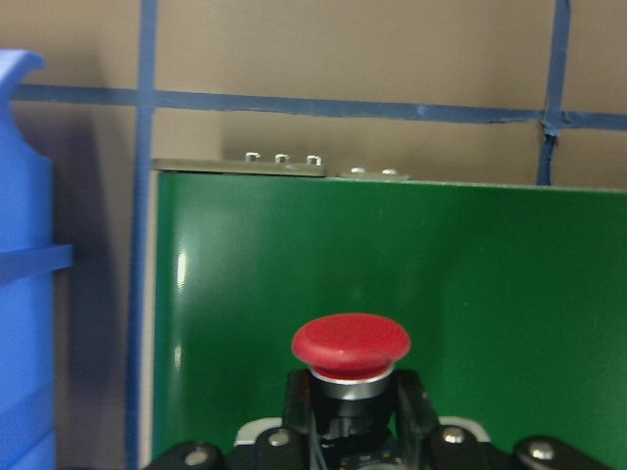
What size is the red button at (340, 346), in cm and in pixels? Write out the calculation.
True span ≈ 3.7 cm
Edge pixels: (292, 346), (409, 346)
Apparent span = 409 − 292 = 117 px
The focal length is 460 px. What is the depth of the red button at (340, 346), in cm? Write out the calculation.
Distance = focal length × true span ÷ apparent span = 460 × 3.7 ÷ 117 = 14.5 cm
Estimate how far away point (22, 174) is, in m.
0.240
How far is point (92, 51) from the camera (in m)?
0.268
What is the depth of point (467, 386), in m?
0.219
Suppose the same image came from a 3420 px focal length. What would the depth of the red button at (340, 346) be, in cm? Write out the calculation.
Distance = focal length × true span ÷ apparent span = 3420 × 3.7 ÷ 117 = 108.2 cm
